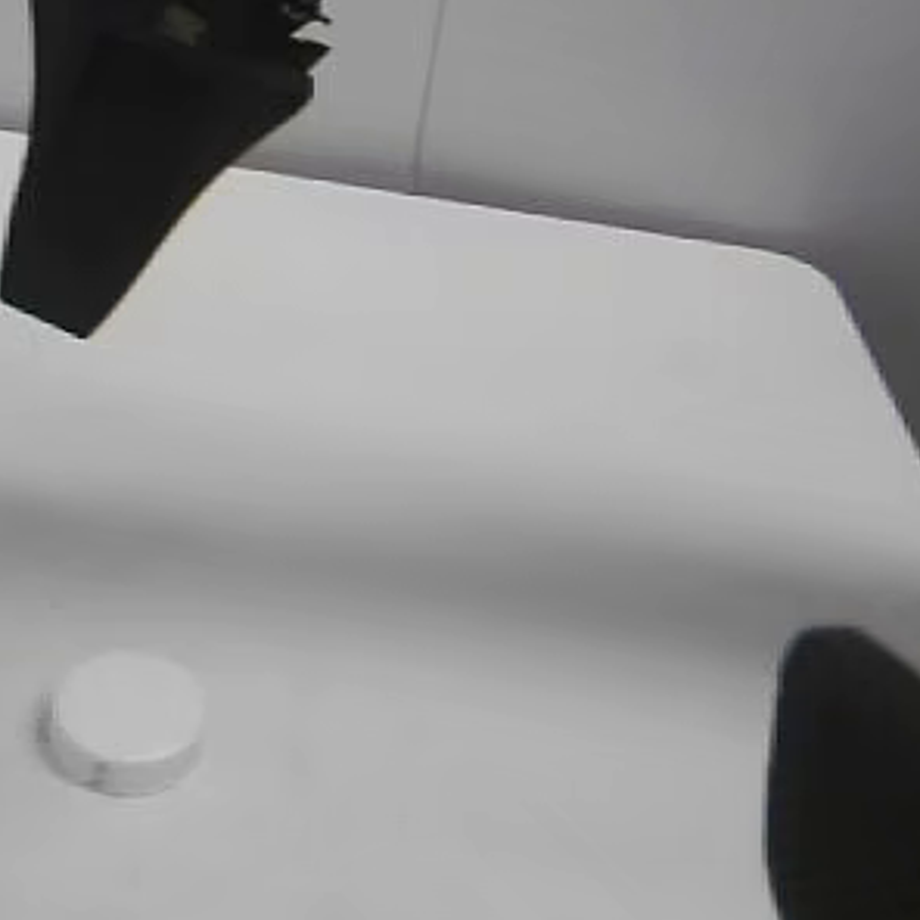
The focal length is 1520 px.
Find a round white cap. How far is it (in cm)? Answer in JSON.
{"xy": [122, 725], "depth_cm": 37.4}
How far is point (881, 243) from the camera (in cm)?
67.5
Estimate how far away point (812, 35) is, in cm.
64.5
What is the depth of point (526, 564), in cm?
46.2
